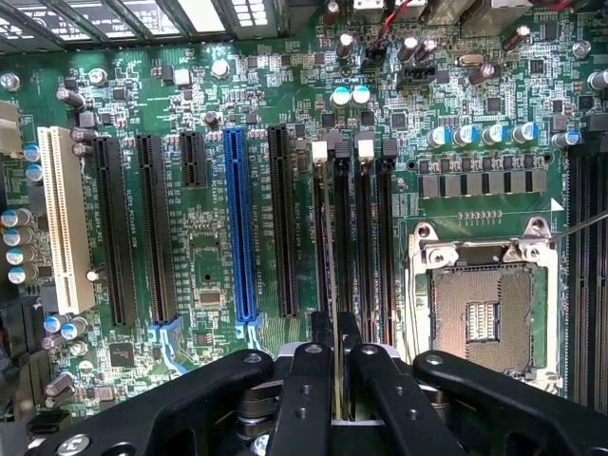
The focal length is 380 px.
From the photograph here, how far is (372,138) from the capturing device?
0.565 feet

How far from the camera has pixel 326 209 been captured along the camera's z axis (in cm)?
17.7

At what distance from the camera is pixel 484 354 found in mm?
187

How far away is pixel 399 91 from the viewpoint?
177 millimetres

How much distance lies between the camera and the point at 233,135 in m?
0.17

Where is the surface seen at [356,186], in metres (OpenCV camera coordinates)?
(0.025, -0.022, 0.177)

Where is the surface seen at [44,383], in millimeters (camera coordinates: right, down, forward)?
(-129, 75, 184)

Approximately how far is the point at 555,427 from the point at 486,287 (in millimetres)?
117

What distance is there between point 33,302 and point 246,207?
114 mm

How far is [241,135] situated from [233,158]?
0.01 meters

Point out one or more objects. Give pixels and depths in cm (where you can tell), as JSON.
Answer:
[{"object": "ram", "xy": [334, 285]}, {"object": "empty processor socket", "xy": [484, 313], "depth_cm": 18.5}]

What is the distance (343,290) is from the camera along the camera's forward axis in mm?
183

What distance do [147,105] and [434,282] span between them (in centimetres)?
16.3

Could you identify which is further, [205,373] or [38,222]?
[38,222]

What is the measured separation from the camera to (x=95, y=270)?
17.6 cm

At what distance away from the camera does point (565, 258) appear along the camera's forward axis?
184 millimetres

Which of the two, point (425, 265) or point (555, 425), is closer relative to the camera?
point (555, 425)

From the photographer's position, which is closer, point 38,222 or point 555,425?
point 555,425
